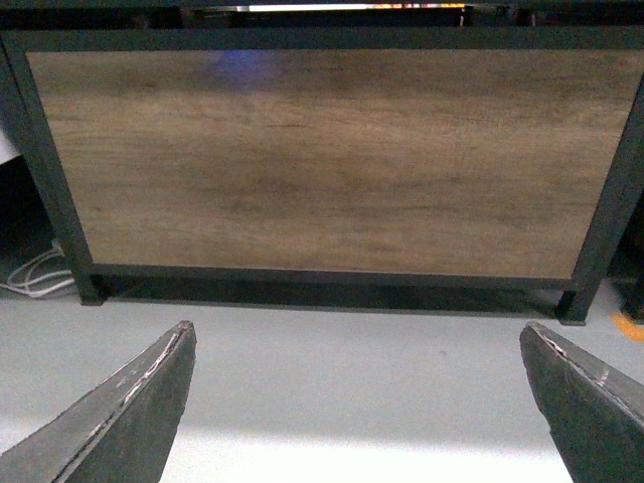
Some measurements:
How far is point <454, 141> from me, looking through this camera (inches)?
25.3
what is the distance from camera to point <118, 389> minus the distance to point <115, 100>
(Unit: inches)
-22.4
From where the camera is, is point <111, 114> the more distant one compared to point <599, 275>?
no
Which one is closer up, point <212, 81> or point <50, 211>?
point <212, 81>
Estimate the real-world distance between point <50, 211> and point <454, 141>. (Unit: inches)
29.6
